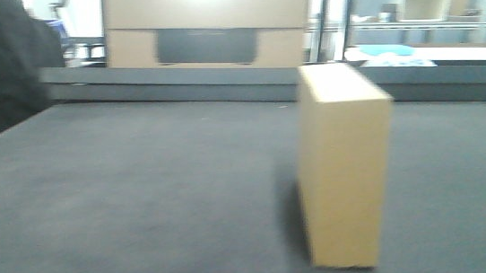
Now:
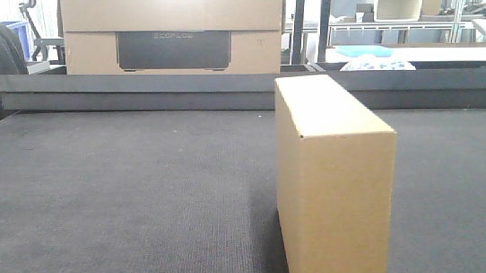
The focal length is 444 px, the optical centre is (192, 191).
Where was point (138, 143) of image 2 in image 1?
[171, 130]
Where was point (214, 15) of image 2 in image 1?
[243, 12]
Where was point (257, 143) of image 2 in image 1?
[282, 131]
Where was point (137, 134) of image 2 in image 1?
[169, 122]
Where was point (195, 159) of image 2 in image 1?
[225, 144]
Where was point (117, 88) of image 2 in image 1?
[150, 81]
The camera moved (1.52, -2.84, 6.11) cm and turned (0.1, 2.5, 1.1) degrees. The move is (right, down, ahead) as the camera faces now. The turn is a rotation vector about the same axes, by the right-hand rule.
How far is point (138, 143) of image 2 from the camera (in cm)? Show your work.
In image 1: (171, 130)
Lens distortion: small
Without the rotation = (171, 130) rotated by (-0.1, -2.5, -1.1) degrees = (150, 131)
Disparity in x = 150 - 138 = 12 px
Pixels from centre = 150 - 192 = -42 px
Depth = (focal length * move right - pixels from centre * move ahead) / disparity = (444 * 1.52 - (-42) * 6.11) / 12 = (674.88 - (-256.62)) / 12 = 931.5 / 12 = 77.6 cm
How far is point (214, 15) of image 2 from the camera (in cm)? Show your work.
In image 1: (243, 12)
Lens distortion: small
Without the rotation = (243, 12) rotated by (-0.1, -2.5, -1.1) degrees = (220, 13)
Disparity in x = 220 - 214 = 6 px, too small to triangulate
Estimated depth: about 93.7 cm
